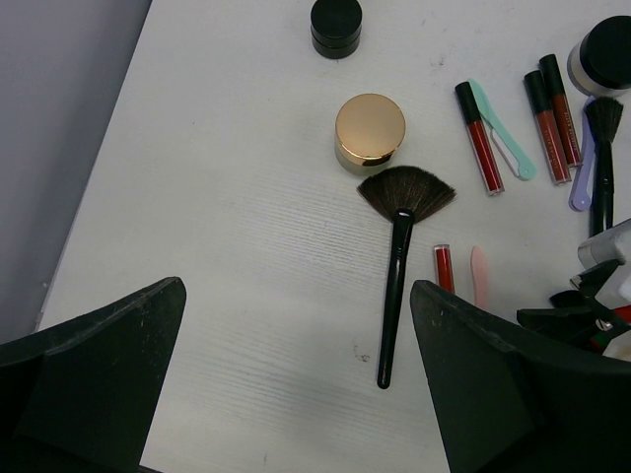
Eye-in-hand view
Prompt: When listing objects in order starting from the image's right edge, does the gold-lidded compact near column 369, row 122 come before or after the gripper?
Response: Before

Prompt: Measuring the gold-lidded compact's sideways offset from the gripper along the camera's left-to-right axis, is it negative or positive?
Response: Positive

